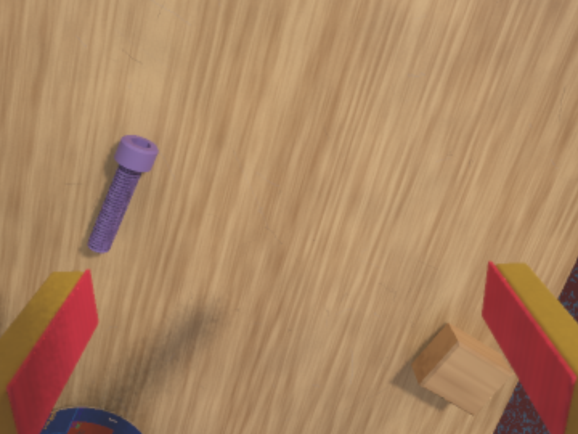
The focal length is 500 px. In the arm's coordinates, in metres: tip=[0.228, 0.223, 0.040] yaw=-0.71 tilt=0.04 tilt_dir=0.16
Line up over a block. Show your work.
Block: pixel (461, 368)
Where the gripper would land: (280, 148)
Offset right in the picture ≈ 0.079 m
Offset up in the picture ≈ -0.102 m
Picture right, in the arm's axes = (cos(yaw), sin(yaw)) = (cos(-0.71), sin(-0.71)) = (0.758, -0.652)
Picture up, in the arm's axes = (-sin(yaw), cos(yaw)) = (0.652, 0.758)
Move = offset right * picture right + offset up * picture up = 0.079 * (0.758, -0.652) + (-0.102) * (0.652, 0.758) = (-0.007, -0.129) m
Target = tip + move = (0.228, 0.223) + (-0.007, -0.129) = (0.221, 0.094) m
Distance to move = sqrt((-0.007)^2 + (-0.129)^2) = 0.129 m
Lined up before the move (within 0.02 m)? 0.129 >= 0.02, so no
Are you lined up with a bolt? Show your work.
Bolt: pixel (122, 188)
Where the gripper would land: (280, 148)
Offset right in the picture ≈ -0.065 m
Offset up in the picture ≈ -0.011 m
Picture right, in the arm's axes = (cos(yaw), sin(yaw)) = (cos(-0.71), sin(-0.71)) = (0.758, -0.652)
Picture up, in the arm's axes = (-sin(yaw), cos(yaw)) = (0.652, 0.758)
Move = offset right * picture right + offset up * picture up = -0.065 * (0.758, -0.652) + (-0.011) * (0.652, 0.758) = (-0.056, 0.034) m
Target = tip + move = (0.228, 0.223) + (-0.056, 0.034) = (0.172, 0.257) m
Distance to move = sqrt((-0.056)^2 + 0.034^2) = 0.066 m
Lined up (within 0.02 m)? 0.066 >= 0.02, so no
